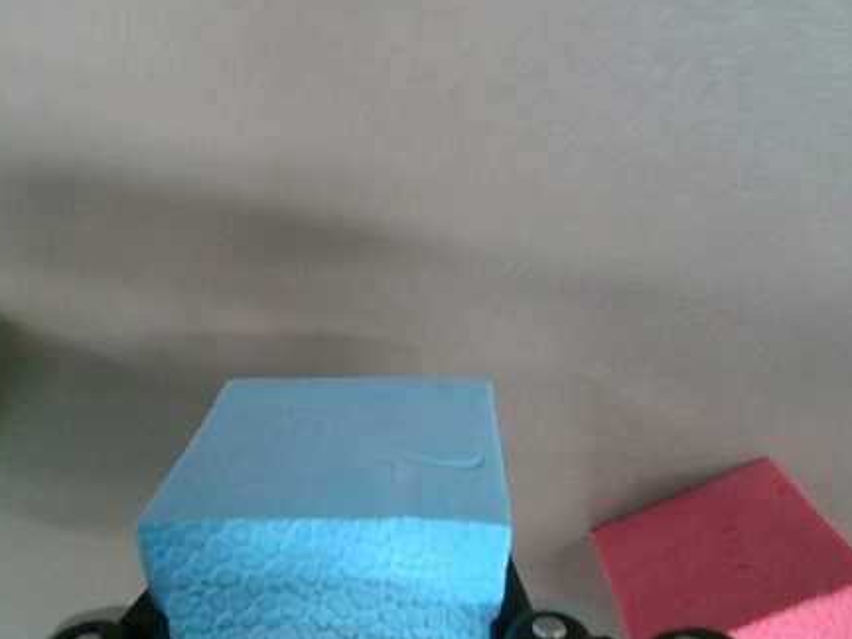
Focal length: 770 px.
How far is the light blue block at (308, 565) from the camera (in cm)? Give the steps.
True span ≈ 5.7 cm
Endpoints: (144, 565), (505, 565)
Span in pixels = 505 - 144 = 361 px
Depth = focal length · true span / span in pixels = 770 · 5.7 / 361 = 12.2 cm
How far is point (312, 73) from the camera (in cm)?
20.9
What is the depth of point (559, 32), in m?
0.20
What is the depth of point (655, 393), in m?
0.23
